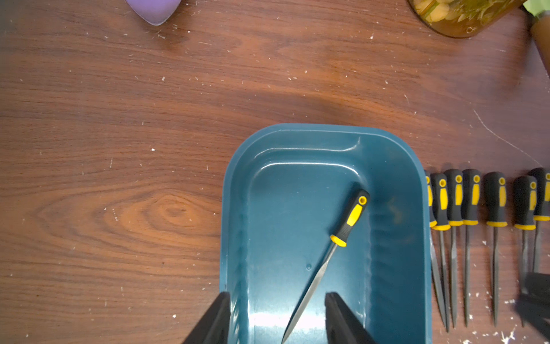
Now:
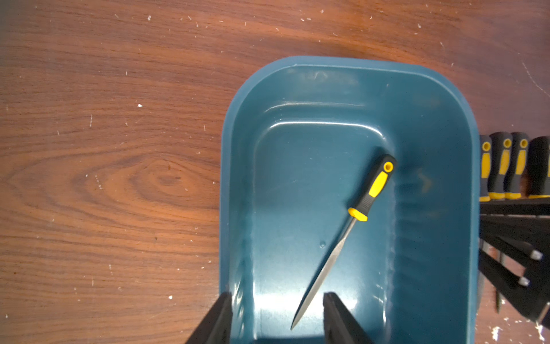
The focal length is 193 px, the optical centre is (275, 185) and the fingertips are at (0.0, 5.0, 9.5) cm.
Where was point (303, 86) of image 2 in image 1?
[289, 139]
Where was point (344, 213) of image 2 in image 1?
[327, 239]
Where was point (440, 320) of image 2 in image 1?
[407, 333]
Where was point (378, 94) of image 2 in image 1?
[351, 145]
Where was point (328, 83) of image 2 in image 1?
[310, 138]
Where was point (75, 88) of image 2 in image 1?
[99, 136]
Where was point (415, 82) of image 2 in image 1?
[378, 140]
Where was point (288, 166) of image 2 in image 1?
[278, 199]
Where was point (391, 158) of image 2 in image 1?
[365, 193]
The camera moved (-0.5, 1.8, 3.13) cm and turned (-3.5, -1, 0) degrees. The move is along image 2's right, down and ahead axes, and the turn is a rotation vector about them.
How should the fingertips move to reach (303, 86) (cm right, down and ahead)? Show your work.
Same point in image 1: (289, 139)
Lens distortion: small
With the camera's turn undone = (289, 139) rotated by (3.5, 1, 0) degrees = (293, 126)
Parallax in y = 126 - 86 = 40 px
Pixels from centre = 126 - 185 = -59 px
Depth = (focal length * move down - pixels from centre * move ahead) / parallax = (193 * 1.8 - (-59) * 3.13) / 40 = (347.4 - (-184.67)) / 40 = 532.07 / 40 = 13.3 cm
Right of the camera ~ 2.0 cm
Down from the camera ~ -6.4 cm
From the fingertips = (right, down, depth) - fingertips = (2.0, -6.4, 13.3) - (0.0, 5.0, 9.5) = (2.0, -11.4, 3.8) cm
Would the fingertips close on that exact spot? no
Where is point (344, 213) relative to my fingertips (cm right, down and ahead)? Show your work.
Same point in image 1: (327, 239)
Lens distortion: small
With the camera's turn undone = (327, 239) rotated by (3.5, 1, 0) degrees = (330, 227)
Parallax in x = 330 - 344 = -14 px
Pixels from centre = 330 - 275 = 55 px
Depth = (focal length * move right - pixels from centre * move ahead) / parallax = (193 * (-0.5) - 55 * 3.13) / (-14) = (-96.5 - 172.15) / (-14) = -268.65 / (-14) = 19.2 cm
Right of the camera ~ 6.9 cm
Down from the camera ~ 2.5 cm
From the fingertips = (right, down, depth) - fingertips = (6.9, 2.5, 19.2) - (0.0, 5.0, 9.5) = (6.9, -2.5, 9.7) cm
Would the fingertips close on that exact spot? no
